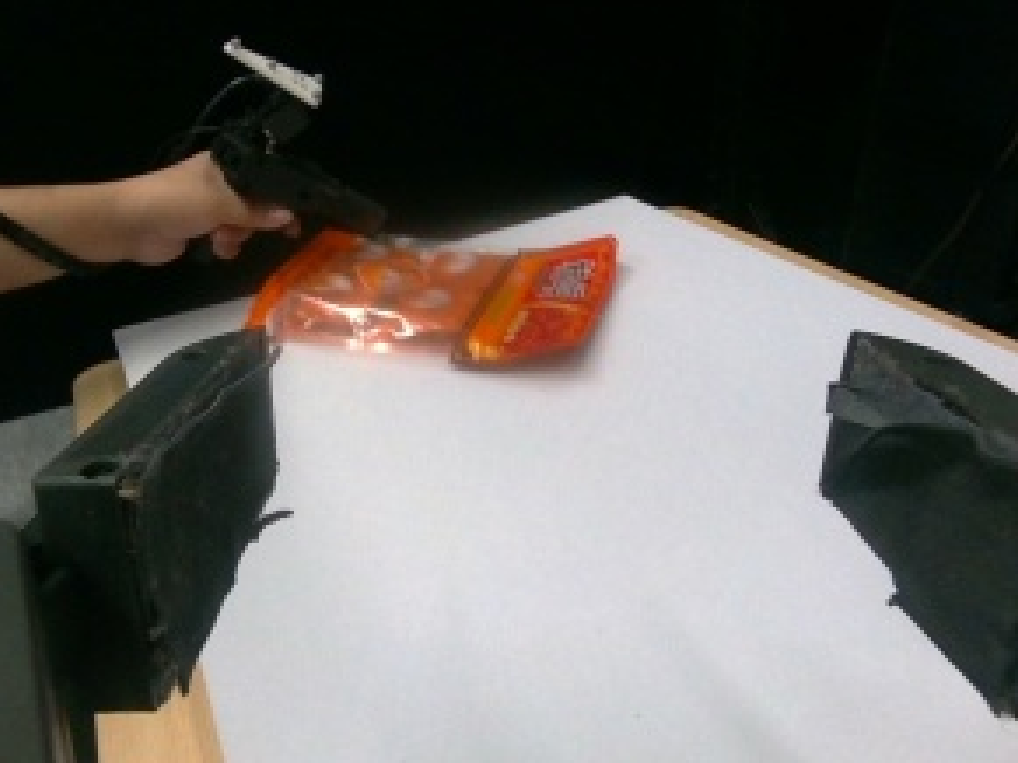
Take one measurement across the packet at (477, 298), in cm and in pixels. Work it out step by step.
Physical span: about 25.9 cm
Opposite edges: (261, 293), (604, 302)
Apparent span = sqrt((604 - 261)^2 + (302 - 293)^2) = 343 px
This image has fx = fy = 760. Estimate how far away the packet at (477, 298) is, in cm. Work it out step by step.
Depth = focal length * physical span / apparent span = 760 * 25.9 / 343 = 57.4 cm
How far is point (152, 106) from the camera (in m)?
1.141
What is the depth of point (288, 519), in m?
0.396
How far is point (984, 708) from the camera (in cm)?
27.5
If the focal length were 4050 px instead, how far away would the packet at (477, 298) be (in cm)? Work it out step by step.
Depth = focal length * physical span / apparent span = 4050 * 25.9 / 343 = 305.8 cm
